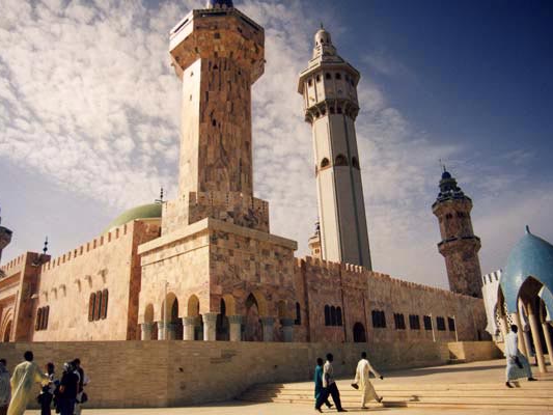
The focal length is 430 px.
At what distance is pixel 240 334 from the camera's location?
14133 millimetres

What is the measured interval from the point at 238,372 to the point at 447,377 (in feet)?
18.9

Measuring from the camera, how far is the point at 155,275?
1611 centimetres

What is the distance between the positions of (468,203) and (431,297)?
59.0 ft

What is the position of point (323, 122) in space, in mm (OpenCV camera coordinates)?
(3769, -6848, 34617)

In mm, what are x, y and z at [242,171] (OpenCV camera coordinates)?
(-1428, -1488, 17716)

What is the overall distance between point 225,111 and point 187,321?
8870mm

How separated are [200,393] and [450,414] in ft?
20.1

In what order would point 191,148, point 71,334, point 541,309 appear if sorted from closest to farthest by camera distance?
point 541,309, point 191,148, point 71,334

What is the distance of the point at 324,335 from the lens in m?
22.0

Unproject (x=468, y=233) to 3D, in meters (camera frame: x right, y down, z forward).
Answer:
(20.60, 2.84, 46.13)

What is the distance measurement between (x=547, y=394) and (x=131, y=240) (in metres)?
15.4

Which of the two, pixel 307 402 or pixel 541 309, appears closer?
pixel 307 402

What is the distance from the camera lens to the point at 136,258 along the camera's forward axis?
18.0 metres

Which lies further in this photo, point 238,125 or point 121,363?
point 238,125

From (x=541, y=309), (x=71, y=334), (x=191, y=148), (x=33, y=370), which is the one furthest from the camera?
(x=71, y=334)

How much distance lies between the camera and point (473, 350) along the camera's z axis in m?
23.9

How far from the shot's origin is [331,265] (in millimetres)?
23919

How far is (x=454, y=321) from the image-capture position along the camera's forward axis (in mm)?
36461

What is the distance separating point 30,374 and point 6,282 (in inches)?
965

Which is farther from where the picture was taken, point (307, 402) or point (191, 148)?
point (191, 148)

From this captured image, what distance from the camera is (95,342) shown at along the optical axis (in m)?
10.5

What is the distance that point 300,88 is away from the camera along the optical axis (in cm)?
3809
